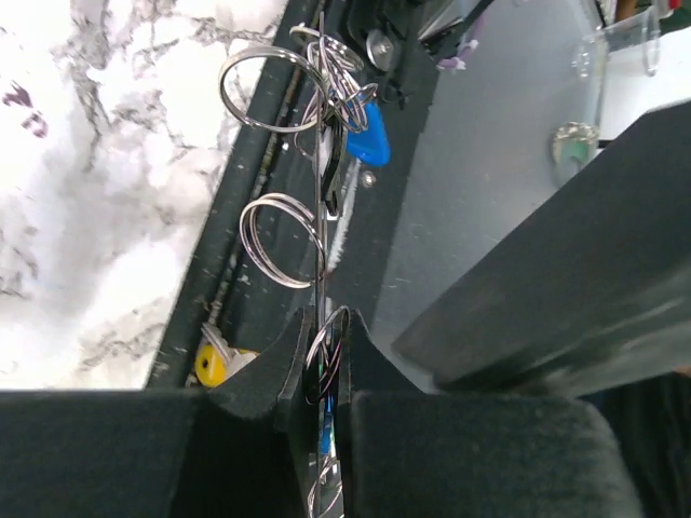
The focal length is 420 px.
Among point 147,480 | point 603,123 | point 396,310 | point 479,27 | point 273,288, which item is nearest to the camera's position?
point 147,480

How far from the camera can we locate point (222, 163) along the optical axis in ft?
0.783

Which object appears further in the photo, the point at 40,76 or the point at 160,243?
the point at 160,243

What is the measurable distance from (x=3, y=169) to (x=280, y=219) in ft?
0.460

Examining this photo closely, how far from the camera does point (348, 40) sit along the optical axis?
299 millimetres

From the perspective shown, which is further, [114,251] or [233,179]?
[233,179]

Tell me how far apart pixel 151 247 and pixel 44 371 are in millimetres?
71

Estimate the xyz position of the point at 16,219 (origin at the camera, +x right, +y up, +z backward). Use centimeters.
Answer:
(-13.8, 1.8, -17.3)

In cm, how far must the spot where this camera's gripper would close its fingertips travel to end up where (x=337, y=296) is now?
15.6

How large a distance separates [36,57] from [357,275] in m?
0.220

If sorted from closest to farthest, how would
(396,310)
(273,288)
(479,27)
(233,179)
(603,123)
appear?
(233,179), (273,288), (396,310), (479,27), (603,123)

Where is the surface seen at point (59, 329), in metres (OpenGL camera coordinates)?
(-0.129, -0.029, -0.186)

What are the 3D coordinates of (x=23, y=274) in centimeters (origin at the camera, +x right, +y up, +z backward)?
(-13.7, -0.4, -17.6)

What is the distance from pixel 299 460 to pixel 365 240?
25.4 centimetres

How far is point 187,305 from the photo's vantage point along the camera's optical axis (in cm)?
23.1

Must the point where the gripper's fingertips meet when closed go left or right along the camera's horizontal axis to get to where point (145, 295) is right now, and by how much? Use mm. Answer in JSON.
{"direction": "left", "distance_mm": 96}

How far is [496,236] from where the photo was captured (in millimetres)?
480

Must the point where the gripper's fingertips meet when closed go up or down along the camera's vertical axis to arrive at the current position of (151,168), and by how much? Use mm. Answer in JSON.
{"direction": "up", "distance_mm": 67}

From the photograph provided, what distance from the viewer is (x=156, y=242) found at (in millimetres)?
214

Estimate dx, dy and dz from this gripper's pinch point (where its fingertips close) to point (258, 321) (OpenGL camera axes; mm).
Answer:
(-49, -16, -113)

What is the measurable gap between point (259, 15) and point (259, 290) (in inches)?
6.53

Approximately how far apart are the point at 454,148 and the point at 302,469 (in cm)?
37.8

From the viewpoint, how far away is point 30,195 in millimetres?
176

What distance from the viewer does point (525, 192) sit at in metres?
0.534

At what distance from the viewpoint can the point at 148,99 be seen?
0.208 meters

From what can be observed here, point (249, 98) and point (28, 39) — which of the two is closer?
point (28, 39)

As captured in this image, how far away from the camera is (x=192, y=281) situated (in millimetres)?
232
